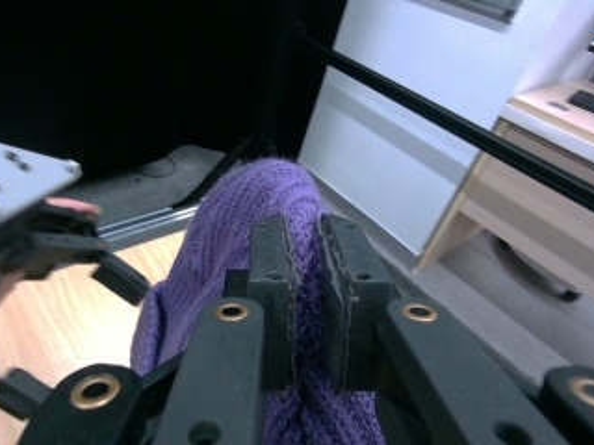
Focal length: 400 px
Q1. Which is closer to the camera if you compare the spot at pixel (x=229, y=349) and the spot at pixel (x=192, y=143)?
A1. Checking the spot at pixel (x=229, y=349) against the spot at pixel (x=192, y=143), the one with less depth is the spot at pixel (x=229, y=349).

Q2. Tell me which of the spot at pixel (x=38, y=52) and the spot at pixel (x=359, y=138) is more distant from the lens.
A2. Between the spot at pixel (x=359, y=138) and the spot at pixel (x=38, y=52), the one that lies farther from the camera is the spot at pixel (x=359, y=138).

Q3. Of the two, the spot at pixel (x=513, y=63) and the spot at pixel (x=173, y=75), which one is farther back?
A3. Between the spot at pixel (x=513, y=63) and the spot at pixel (x=173, y=75), the object deeper in the scene is the spot at pixel (x=173, y=75).

